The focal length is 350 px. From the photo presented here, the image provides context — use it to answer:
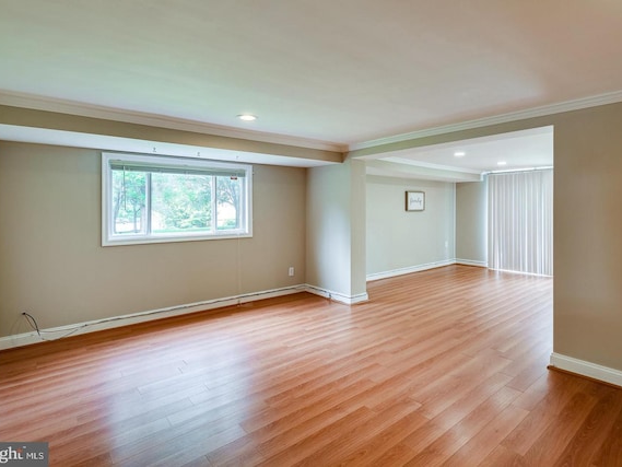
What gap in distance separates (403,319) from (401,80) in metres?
2.94

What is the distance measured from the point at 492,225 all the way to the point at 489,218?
20 cm

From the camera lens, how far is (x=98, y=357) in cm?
337

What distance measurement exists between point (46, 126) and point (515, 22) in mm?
3450

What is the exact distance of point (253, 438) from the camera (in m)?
2.14

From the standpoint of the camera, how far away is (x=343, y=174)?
5.08m

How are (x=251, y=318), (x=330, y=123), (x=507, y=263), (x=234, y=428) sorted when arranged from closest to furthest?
(x=234, y=428) → (x=330, y=123) → (x=251, y=318) → (x=507, y=263)

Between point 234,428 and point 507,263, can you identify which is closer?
point 234,428

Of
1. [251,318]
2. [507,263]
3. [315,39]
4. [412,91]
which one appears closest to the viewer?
[315,39]

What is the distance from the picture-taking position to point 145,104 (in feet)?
10.1

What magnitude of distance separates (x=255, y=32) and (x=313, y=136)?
2.53 m

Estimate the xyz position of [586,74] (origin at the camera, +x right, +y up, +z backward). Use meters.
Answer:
(1.83, 1.05, -2.29)

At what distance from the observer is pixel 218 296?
5.00 meters

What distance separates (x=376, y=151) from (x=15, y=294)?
427 cm

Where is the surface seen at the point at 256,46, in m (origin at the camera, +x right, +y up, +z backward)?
(-0.30, 1.04, -1.97)

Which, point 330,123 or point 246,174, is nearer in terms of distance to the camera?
point 330,123

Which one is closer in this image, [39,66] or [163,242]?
[39,66]

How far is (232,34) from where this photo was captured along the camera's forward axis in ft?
6.05

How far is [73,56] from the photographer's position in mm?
2129

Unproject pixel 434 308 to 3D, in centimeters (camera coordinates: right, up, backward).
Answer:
(171, -104, -484)

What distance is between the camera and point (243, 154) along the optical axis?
4323 millimetres

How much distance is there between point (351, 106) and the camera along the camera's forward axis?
3074 millimetres

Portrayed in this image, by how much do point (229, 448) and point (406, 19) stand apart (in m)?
2.46
